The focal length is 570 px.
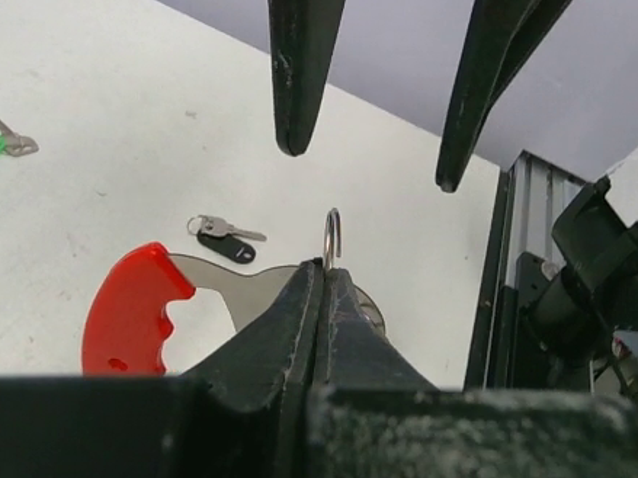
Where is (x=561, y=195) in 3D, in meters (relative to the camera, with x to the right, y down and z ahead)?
(0.296, -0.053, 0.680)

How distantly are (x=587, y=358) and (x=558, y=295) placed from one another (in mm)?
62

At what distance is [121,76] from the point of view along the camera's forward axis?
0.565 meters

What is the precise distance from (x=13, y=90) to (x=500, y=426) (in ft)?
1.836

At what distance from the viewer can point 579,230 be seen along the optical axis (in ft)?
1.348

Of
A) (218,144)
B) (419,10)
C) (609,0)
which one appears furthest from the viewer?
(419,10)

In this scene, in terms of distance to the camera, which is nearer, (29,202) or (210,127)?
(29,202)

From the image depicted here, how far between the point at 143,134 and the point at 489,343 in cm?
35.0

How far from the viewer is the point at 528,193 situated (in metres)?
0.659

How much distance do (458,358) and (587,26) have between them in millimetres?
406

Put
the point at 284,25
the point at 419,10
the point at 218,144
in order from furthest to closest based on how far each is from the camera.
the point at 419,10
the point at 218,144
the point at 284,25

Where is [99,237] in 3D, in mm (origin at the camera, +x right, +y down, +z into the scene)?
(-158, -1, 419)

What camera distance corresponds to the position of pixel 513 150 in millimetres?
717

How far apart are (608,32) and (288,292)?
0.623m

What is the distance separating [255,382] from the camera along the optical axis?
3.02 inches

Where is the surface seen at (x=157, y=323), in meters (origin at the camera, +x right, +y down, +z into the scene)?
(-0.050, 0.026, 0.181)

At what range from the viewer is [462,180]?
2.070 feet

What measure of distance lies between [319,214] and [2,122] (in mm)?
270

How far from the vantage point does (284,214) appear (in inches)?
19.63

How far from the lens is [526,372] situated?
445 mm

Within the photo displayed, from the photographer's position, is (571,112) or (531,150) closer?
(571,112)

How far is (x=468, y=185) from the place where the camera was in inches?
24.81

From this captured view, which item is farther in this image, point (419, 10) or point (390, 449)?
point (419, 10)
